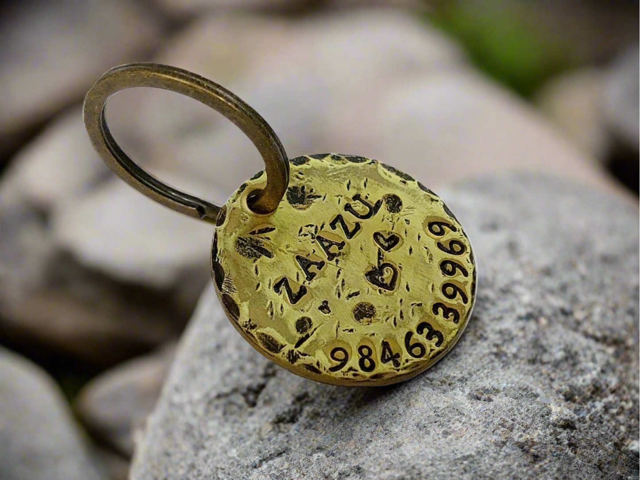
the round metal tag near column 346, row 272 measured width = 3.0 cm
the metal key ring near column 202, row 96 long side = 2.4 cm
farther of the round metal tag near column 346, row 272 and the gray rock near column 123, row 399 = The gray rock
